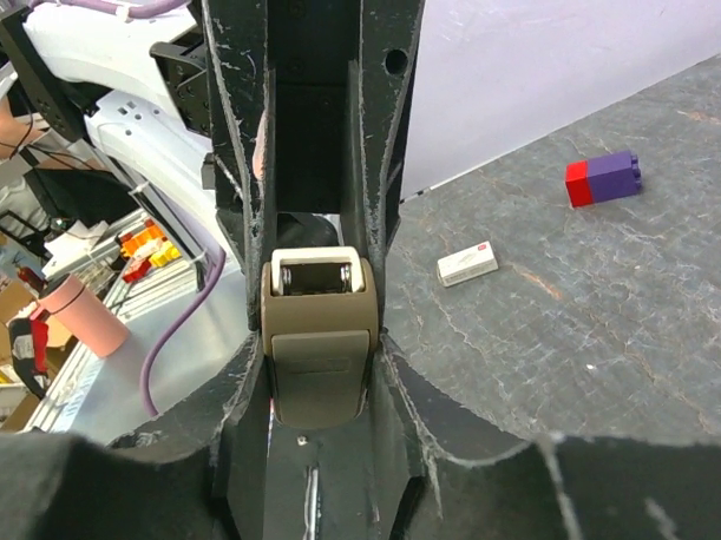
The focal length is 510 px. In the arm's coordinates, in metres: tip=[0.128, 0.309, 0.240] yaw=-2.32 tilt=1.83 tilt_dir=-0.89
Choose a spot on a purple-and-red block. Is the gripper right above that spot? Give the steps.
Purple-and-red block: at (603, 179)
Going straight down, the gripper lands: below the picture
Gap right in the picture ≈ 0.191 m
Gap up in the picture ≈ 0.337 m
Picture right, in the arm's axes = (cos(yaw), sin(yaw)) = (cos(-2.32), sin(-2.32)) = (-0.681, -0.732)
Picture up, in the arm's axes = (-sin(yaw), cos(yaw)) = (0.732, -0.681)
Move = gap right * picture right + gap up * picture up = 0.191 * (-0.681, -0.732) + 0.337 * (0.732, -0.681) = (0.117, -0.369) m
Goal = tip + move = (0.128, 0.309) + (0.117, -0.369) = (0.245, -0.060) m
Distance to move = sqrt(0.117^2 + (-0.369)^2) = 0.387 m
Lined up (within 0.02 m)? 0.387 >= 0.02, so no
